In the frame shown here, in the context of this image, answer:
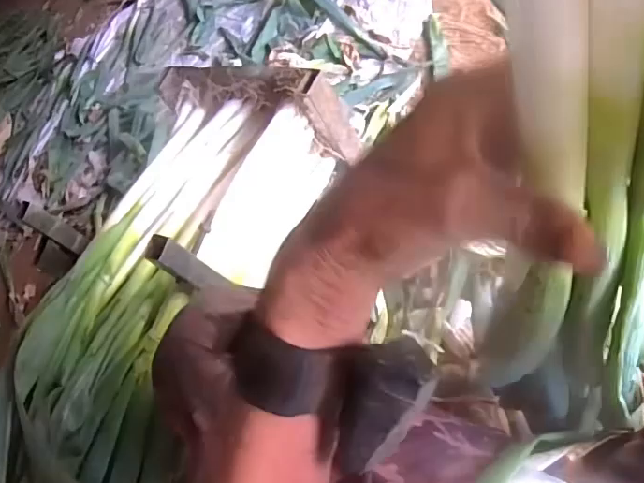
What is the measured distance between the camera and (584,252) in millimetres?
188

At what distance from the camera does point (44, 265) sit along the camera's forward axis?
2.335 ft

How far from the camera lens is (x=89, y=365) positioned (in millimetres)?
574

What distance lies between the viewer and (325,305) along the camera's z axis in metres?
0.262

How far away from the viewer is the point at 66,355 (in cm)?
59.6

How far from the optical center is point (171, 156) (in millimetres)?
779

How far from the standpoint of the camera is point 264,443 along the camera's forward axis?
0.265m

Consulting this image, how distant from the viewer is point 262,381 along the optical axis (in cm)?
25.8

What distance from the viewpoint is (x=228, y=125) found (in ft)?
2.563
